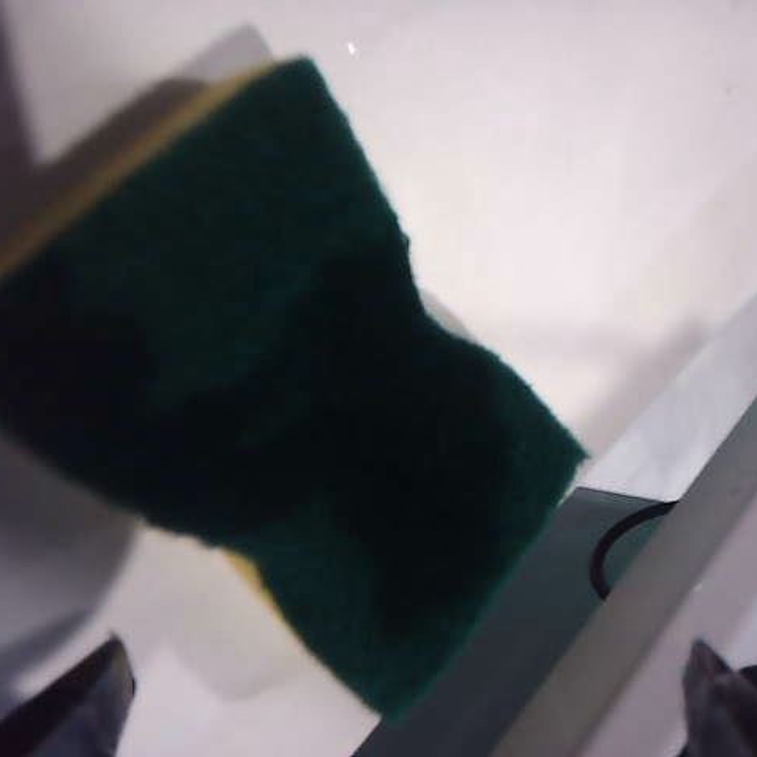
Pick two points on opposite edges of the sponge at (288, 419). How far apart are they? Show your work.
Actual span ≈ 10.2 cm
Edges: (106, 193), (464, 636)
Span in pixels = √((464 - 106)² + (636 - 193)²) = 570 px
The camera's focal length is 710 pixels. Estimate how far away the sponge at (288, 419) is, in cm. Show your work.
Depth = focal length × actual span / span in pixels = 710 × 10.2 / 570 = 12.7 cm
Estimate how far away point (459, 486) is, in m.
0.14
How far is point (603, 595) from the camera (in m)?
0.21
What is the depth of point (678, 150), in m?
0.22
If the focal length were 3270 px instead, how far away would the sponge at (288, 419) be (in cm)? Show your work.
Depth = focal length × actual span / span in pixels = 3270 × 10.2 / 570 = 58.5 cm
